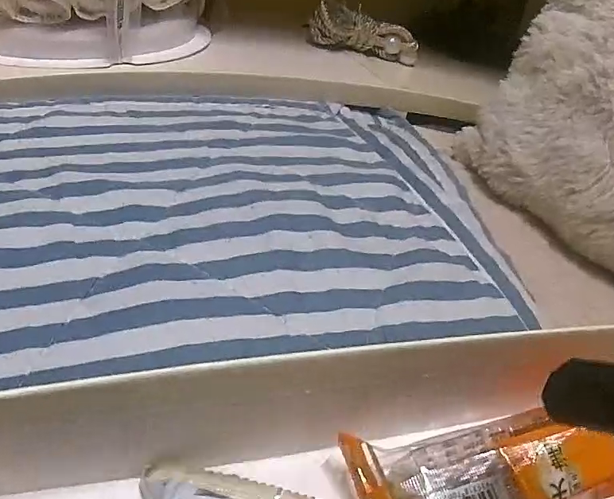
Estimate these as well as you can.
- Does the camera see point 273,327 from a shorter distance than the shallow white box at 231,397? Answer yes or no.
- No.
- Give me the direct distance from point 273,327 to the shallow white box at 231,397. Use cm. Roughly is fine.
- ~7 centimetres.
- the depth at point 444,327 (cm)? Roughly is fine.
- ~27 centimetres.
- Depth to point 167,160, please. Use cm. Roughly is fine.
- ~31 centimetres.
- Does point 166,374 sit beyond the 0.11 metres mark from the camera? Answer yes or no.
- Yes.
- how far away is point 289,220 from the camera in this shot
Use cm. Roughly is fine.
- ~29 centimetres.
